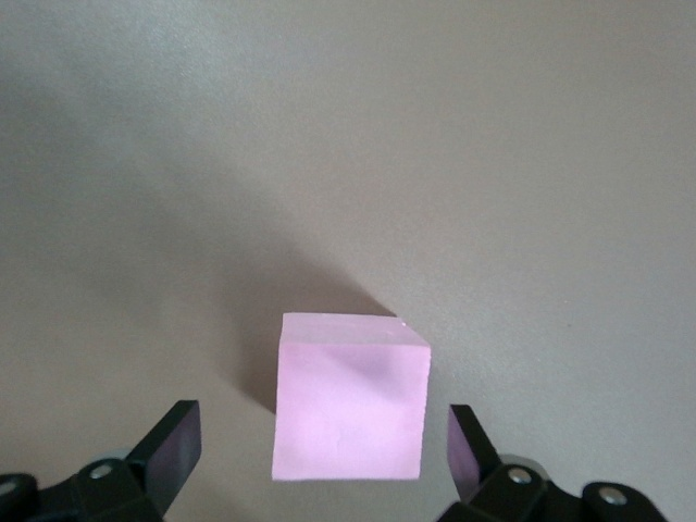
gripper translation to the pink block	0.4 inches right, then 0.8 inches up, then 0.2 inches forward
